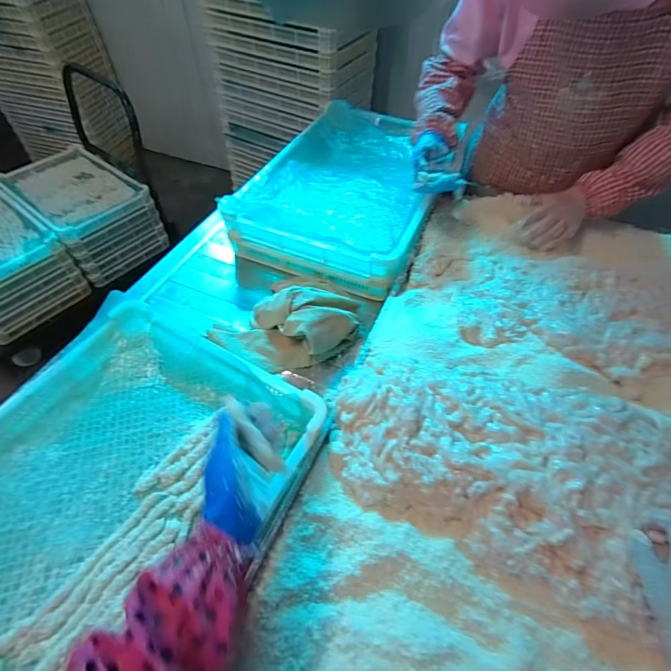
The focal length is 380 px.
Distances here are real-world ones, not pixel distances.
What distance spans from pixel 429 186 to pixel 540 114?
303 mm

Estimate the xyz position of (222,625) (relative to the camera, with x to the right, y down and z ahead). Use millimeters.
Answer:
(-87, 223, 296)

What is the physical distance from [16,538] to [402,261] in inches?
28.06

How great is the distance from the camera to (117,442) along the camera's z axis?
0.54m

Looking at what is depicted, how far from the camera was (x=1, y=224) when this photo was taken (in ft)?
5.19

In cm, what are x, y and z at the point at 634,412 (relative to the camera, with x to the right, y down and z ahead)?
(40.2, 10.3, 51.2)

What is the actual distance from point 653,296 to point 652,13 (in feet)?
1.48

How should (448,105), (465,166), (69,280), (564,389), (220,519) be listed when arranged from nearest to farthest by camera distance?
1. (220,519)
2. (564,389)
3. (448,105)
4. (465,166)
5. (69,280)

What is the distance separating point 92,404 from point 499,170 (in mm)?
963

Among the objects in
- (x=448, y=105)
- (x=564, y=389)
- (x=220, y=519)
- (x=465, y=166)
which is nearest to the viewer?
(x=220, y=519)

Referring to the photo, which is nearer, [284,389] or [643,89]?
[284,389]

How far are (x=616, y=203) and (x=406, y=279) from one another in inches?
18.23

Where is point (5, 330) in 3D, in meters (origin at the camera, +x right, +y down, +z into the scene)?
(-1.294, -0.022, 1.523)

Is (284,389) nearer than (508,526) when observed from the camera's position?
No

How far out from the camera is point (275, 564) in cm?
45.0

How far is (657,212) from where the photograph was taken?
1.71 metres

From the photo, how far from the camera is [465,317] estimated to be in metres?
0.65

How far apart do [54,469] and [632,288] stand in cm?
91.7

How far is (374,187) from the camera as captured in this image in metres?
0.96

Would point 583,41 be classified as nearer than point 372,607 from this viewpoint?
No

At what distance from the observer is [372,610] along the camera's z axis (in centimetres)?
42.3

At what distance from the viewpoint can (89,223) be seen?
5.196ft

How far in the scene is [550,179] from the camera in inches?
33.75
